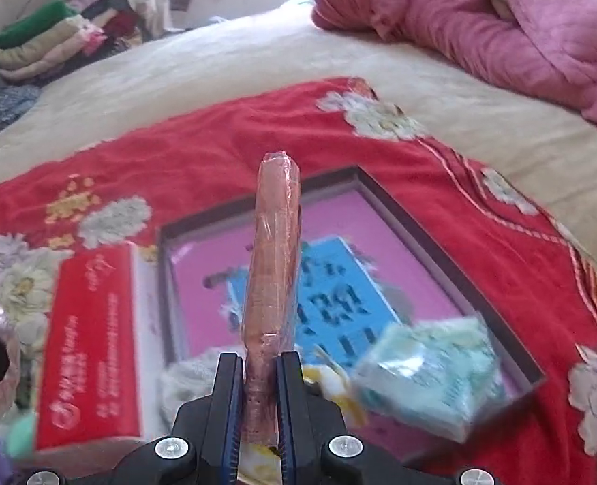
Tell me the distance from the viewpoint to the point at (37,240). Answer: approximately 51cm
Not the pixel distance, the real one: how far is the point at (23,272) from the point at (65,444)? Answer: approximately 37cm
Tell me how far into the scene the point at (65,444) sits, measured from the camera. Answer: approximately 18cm
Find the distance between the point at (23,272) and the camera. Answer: approximately 46cm
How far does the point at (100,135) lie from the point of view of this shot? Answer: approximately 80cm
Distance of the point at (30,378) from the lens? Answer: approximately 33cm
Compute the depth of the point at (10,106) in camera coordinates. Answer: approximately 129cm
